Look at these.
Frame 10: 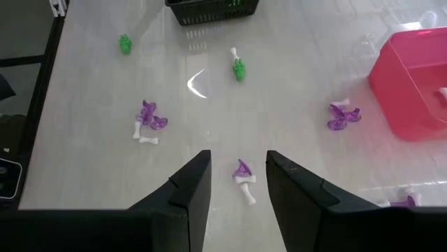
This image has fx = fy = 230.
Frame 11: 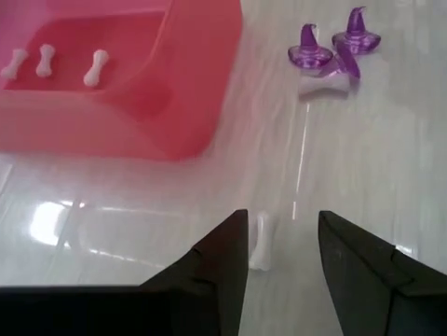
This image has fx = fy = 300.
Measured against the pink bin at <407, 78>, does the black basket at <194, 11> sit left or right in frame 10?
left
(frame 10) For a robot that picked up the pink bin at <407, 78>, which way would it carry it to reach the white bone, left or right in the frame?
left
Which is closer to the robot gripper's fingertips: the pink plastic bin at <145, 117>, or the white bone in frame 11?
the pink plastic bin
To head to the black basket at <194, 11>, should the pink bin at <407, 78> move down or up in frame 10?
up
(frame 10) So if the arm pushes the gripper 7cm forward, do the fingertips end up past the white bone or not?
no
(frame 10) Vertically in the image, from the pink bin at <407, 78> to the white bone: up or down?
down
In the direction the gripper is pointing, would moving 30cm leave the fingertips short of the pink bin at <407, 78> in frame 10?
no
